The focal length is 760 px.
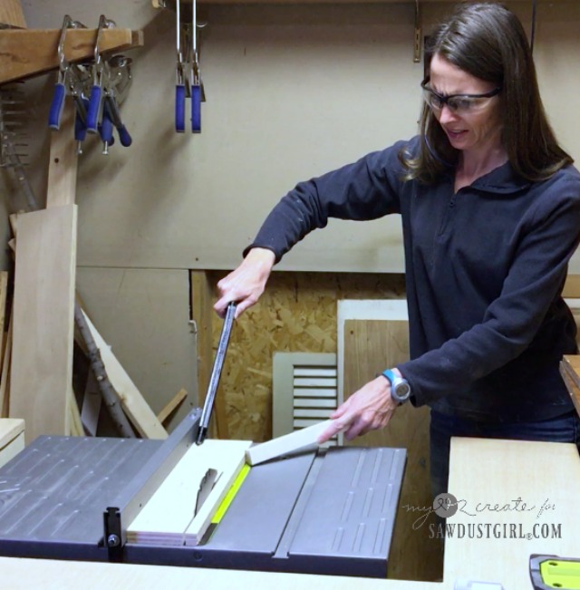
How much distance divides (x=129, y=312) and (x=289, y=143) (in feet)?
2.41

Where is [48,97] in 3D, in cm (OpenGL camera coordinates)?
(-73, 59, -229)

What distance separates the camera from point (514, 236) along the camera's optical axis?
4.45ft

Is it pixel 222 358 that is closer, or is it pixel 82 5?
pixel 222 358

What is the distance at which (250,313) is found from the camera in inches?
95.0

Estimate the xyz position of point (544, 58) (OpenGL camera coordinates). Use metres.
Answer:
(0.69, 0.64, -2.06)

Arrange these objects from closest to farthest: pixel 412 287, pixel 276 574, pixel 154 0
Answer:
pixel 276 574 < pixel 412 287 < pixel 154 0

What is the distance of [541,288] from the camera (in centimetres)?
132

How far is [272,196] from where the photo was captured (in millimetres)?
2271

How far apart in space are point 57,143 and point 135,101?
0.26 m

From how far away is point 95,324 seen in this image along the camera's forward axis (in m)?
2.43

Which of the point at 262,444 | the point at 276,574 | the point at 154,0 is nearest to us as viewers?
the point at 276,574

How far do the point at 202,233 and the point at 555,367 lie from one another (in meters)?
1.18

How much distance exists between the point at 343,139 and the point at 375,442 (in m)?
0.89

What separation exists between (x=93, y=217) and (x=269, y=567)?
1589 millimetres

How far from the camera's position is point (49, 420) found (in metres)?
2.14

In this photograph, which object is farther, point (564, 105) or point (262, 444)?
point (564, 105)

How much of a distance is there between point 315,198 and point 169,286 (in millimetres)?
812

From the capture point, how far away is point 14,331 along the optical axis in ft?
7.16

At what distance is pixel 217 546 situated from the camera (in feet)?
3.37

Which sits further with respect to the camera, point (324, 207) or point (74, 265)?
point (74, 265)

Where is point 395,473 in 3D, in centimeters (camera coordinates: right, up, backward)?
(17, -29, -123)

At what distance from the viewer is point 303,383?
7.84ft
